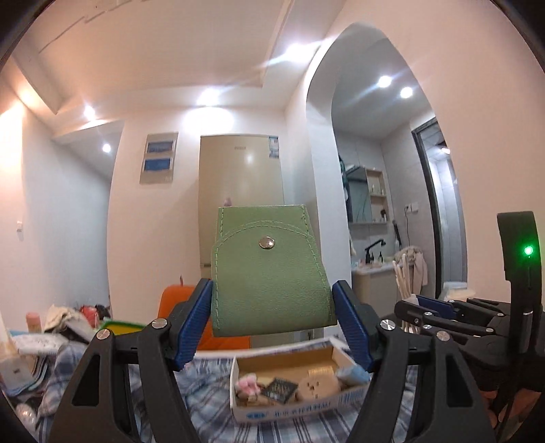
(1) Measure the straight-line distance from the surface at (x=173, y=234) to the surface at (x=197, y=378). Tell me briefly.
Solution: It's about 1.40 m.
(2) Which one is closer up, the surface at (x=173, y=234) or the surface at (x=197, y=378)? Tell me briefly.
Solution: Pretty sure it's the surface at (x=197, y=378).
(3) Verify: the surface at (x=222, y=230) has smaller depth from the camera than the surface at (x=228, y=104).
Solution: Yes.
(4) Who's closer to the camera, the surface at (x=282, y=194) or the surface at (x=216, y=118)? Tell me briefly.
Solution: The surface at (x=282, y=194).
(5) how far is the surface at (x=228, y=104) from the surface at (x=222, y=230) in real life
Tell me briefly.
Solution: That's roughly 2.11 m.
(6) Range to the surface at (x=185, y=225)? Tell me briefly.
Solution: That's 1.60 m.
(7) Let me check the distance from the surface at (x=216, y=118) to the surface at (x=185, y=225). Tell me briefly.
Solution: roughly 1.06 m
